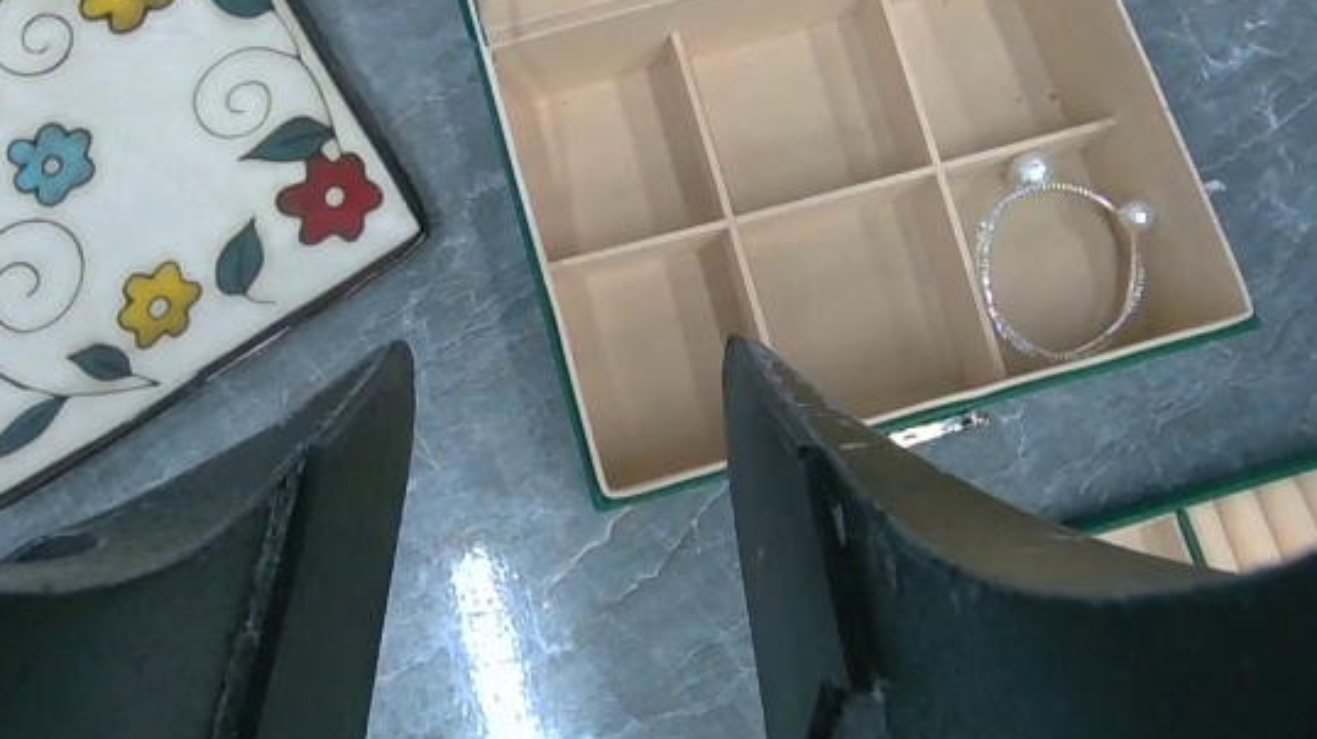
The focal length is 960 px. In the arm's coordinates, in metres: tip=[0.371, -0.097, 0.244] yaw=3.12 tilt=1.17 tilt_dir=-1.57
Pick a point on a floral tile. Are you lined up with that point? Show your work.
Floral tile: pixel (86, 170)
Going straight down, the gripper lands at: (599, 452)
Error right in the picture ≈ -0.212 m
Error up in the picture ≈ 0.118 m
Picture right, in the arm's axes = (cos(yaw), sin(yaw)) = (cos(3.12), sin(3.12)) = (-1.000, 0.022)
Picture up, in the arm's axes = (-sin(yaw), cos(yaw)) = (-0.022, -1.000)
Move = error right × picture right + error up × picture up = -0.212 × (-1.000, 0.022) + 0.118 × (-0.022, -1.000) = (0.209, -0.123) m
New position = tip + move = (0.371, -0.097) + (0.209, -0.123) = (0.580, -0.220) m
Length of the move = √(0.209² + (-0.123)²) = 0.243 m
Lined up (within 0.02 m)? 0.243 ≥ 0.02, so no
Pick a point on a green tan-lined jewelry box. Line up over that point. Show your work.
Green tan-lined jewelry box: pixel (784, 8)
Going straight down, the gripper lands at: (599, 452)
Error right in the picture ≈ 0.074 m
Error up in the picture ≈ 0.173 m
Picture right, in the arm's axes = (cos(yaw), sin(yaw)) = (cos(3.12), sin(3.12)) = (-1.000, 0.022)
Picture up, in the arm's axes = (-sin(yaw), cos(yaw)) = (-0.022, -1.000)
Move = error right × picture right + error up × picture up = 0.074 × (-1.000, 0.022) + 0.173 × (-0.022, -1.000) = (-0.078, -0.171) m
New position = tip + move = (0.371, -0.097) + (-0.078, -0.171) = (0.293, -0.268) m
Length of the move = √((-0.078)² + (-0.171)²) = 0.188 m
Already lined up (within 0.02 m)? 0.188 ≥ 0.02, so no
